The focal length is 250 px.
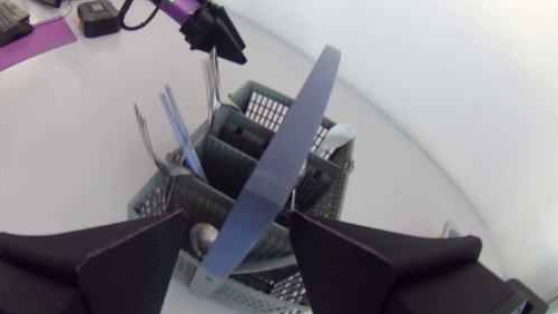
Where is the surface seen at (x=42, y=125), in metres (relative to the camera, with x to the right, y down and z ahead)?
(-0.362, -0.048, 0.263)

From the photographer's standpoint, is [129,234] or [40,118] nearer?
[129,234]

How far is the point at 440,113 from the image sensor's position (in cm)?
56.4

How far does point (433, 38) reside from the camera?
1.612ft

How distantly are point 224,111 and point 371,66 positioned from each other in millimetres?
509

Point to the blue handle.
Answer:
(284, 143)

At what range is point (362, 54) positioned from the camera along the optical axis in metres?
0.629

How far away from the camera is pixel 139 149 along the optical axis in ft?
1.037

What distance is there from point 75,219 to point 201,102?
0.936 feet

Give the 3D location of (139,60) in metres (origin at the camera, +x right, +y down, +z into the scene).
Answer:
(-0.284, -0.203, 0.442)

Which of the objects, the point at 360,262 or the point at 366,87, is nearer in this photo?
the point at 360,262

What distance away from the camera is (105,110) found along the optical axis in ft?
1.087

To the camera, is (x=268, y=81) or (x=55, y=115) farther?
(x=268, y=81)

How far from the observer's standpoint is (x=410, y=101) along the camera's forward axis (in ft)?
1.991

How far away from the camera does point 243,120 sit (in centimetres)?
28.9

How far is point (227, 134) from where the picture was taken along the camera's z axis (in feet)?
0.972

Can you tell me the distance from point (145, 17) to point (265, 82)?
1.425 ft

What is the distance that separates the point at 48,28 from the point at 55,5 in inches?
6.51
